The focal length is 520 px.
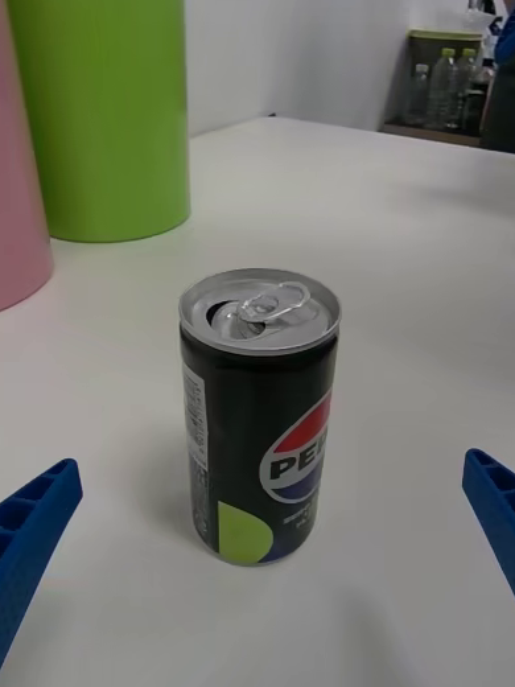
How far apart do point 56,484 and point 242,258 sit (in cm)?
30.5

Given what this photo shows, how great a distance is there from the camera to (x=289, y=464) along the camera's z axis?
0.571 ft

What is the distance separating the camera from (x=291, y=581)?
7.78 inches

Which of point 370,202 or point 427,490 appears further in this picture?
point 370,202

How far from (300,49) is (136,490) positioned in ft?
3.121

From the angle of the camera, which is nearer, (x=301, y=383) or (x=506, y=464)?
(x=301, y=383)

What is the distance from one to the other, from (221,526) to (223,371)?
0.235 ft

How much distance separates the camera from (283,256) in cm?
43.7

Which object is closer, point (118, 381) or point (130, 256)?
point (118, 381)

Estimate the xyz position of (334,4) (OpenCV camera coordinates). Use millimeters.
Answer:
(154, -679, 1000)

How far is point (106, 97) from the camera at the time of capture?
0.384 m

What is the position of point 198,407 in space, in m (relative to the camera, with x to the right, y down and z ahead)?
(-0.019, 0.020, 0.168)

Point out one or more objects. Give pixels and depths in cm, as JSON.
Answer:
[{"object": "can", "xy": [259, 414], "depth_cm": 15.9}]

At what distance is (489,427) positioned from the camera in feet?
0.875

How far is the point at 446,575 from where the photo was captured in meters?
0.197

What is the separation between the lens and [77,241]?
1.468ft

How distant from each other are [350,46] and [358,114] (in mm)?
186

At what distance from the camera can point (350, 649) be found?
0.579 ft
